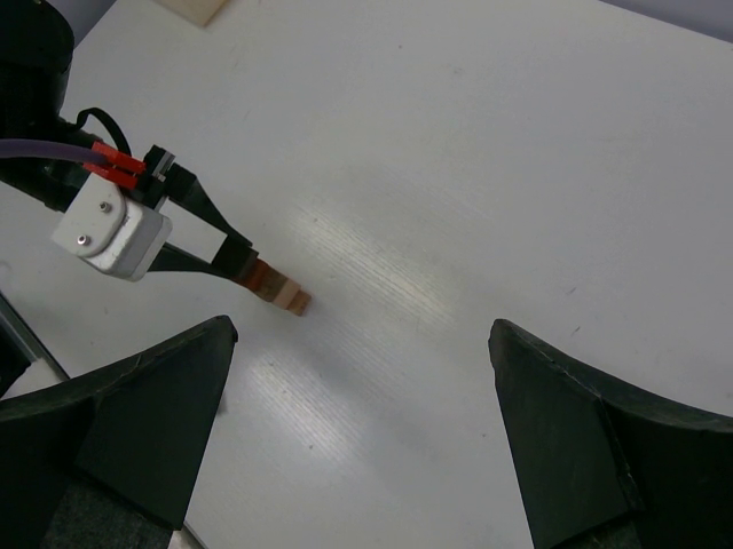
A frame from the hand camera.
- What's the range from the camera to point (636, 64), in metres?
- 0.453 metres
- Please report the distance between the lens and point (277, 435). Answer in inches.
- 17.3 inches
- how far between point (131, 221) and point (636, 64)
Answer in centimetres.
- 48.7 centimetres
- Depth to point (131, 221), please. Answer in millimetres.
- 232 millimetres
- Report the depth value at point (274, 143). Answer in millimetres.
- 545 millimetres
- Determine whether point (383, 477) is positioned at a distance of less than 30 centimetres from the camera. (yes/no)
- No
